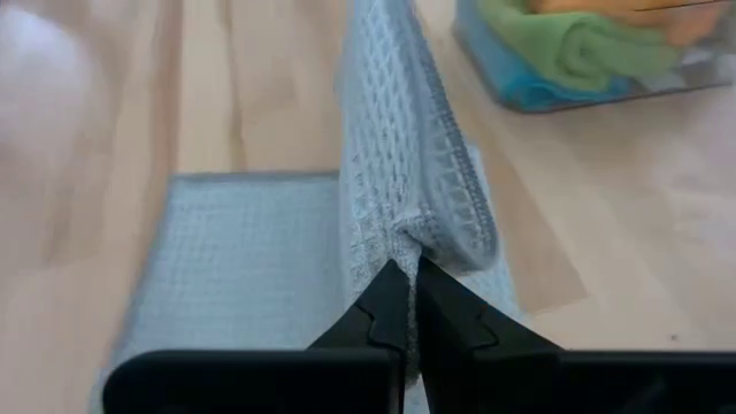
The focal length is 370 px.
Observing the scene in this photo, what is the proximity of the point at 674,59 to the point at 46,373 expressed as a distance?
0.453 metres

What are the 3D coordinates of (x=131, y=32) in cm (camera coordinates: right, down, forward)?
(-21.2, -15.6, 32.7)

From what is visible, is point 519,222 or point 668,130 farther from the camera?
point 668,130

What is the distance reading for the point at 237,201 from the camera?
0.240 m

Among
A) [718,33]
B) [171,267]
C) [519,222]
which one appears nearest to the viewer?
[171,267]

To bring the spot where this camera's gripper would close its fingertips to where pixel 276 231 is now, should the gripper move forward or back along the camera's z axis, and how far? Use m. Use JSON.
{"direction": "forward", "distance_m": 0.121}

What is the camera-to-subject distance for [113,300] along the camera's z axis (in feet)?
0.668

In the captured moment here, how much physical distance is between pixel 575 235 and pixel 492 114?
0.111 metres

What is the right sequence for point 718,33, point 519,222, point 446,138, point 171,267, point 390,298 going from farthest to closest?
point 718,33, point 519,222, point 171,267, point 446,138, point 390,298

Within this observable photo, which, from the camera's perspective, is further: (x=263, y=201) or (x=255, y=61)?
(x=255, y=61)

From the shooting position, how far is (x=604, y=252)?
0.230 m

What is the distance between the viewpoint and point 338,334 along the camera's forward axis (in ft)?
0.205

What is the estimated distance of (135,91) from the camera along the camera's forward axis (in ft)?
0.950

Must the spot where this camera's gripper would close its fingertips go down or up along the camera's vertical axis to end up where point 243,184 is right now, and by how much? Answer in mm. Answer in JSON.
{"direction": "up", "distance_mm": 34}

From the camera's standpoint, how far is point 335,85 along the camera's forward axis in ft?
0.986

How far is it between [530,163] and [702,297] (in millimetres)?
126

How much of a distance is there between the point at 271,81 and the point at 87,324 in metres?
0.208

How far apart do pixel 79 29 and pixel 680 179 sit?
0.503m

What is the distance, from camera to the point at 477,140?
274 millimetres

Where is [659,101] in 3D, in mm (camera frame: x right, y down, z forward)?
(240, -88, 305)

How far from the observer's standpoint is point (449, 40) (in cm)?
33.7

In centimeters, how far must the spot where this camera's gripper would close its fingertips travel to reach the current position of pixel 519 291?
13.3

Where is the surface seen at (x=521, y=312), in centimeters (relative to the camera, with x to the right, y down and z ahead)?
(8.5, 5.9, 20.8)

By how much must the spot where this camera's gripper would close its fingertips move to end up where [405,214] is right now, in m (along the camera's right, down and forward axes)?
(0.000, -0.017, 0.000)

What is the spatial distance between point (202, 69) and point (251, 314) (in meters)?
0.214

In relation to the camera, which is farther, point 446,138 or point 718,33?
point 718,33

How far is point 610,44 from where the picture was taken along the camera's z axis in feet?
0.836
